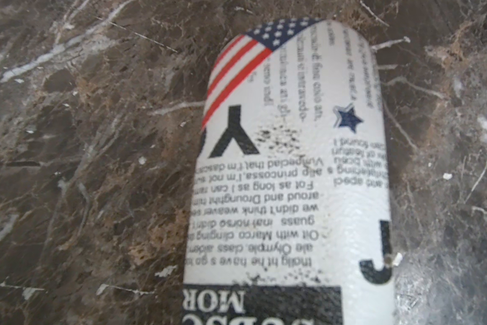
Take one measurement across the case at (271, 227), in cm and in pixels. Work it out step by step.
Physical size ~ 5.7 cm
Edge pixels: (188, 227), (389, 227)
Size in pixels = 389 - 188 = 201 px
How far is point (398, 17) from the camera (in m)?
0.201
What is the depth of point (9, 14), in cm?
17.7
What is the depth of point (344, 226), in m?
0.073
